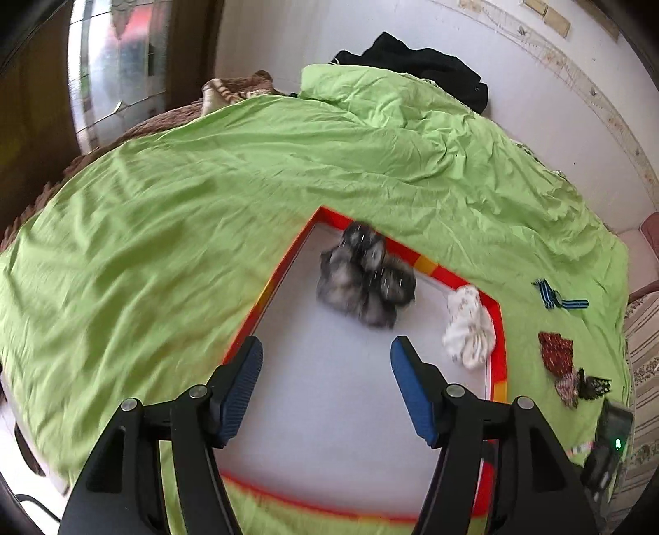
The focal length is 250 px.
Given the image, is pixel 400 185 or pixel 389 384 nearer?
pixel 389 384

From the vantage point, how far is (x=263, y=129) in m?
0.374

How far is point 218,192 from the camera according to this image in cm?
25.9

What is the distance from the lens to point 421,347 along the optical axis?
23.1 cm

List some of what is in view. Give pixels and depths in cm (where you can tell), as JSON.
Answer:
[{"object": "blue striped band", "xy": [547, 296]}, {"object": "green bedspread", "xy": [206, 247], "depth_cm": 22.4}, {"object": "red scrunchie", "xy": [556, 354]}, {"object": "black dotted scrunchie", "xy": [365, 284], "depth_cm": 20.6}, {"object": "dark clip", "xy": [593, 385]}, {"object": "black garment", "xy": [416, 66], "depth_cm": 42.6}]

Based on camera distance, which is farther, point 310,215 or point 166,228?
point 310,215

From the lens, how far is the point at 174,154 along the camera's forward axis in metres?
0.287

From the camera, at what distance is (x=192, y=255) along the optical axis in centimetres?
21.4

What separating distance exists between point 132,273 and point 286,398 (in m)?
0.170

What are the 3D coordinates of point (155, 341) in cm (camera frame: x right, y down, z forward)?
(-13.3, 5.1, 15.8)

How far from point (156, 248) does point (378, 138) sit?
38.6 centimetres

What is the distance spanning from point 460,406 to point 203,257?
0.228 m

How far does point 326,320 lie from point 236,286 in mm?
86

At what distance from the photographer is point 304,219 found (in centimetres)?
28.3

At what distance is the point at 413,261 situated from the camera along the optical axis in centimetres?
28.3

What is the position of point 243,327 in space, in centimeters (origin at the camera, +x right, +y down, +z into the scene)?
(-6.4, 3.9, 18.2)

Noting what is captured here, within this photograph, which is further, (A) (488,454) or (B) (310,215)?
(B) (310,215)

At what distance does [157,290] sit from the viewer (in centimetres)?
18.0
